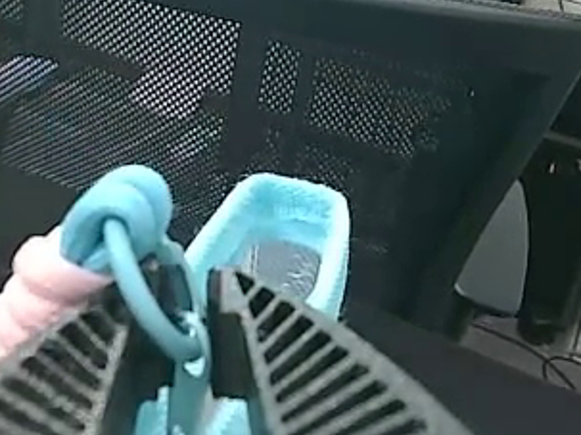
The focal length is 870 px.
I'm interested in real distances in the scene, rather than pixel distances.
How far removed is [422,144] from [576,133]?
3.751 feet

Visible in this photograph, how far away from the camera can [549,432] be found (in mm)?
475

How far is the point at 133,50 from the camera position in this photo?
521mm

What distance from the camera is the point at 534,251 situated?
1590mm

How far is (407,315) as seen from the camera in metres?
0.64

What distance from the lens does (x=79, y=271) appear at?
126mm

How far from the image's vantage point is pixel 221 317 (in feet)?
0.41

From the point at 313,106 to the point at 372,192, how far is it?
78 mm

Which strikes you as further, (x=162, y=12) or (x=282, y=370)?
(x=162, y=12)

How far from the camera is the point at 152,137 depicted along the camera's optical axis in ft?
1.85

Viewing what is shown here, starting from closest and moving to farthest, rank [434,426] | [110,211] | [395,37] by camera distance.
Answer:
1. [434,426]
2. [110,211]
3. [395,37]

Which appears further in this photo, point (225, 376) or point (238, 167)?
point (238, 167)

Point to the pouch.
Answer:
(277, 238)

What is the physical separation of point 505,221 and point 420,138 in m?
0.35

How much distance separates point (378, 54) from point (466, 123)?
0.237 ft

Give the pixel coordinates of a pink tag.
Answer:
(37, 303)

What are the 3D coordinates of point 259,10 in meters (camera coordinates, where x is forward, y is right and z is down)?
(0.464, -0.017, -0.113)

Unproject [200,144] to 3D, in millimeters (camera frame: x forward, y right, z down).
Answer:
(555, -58, -47)

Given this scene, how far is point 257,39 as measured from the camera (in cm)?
49.0
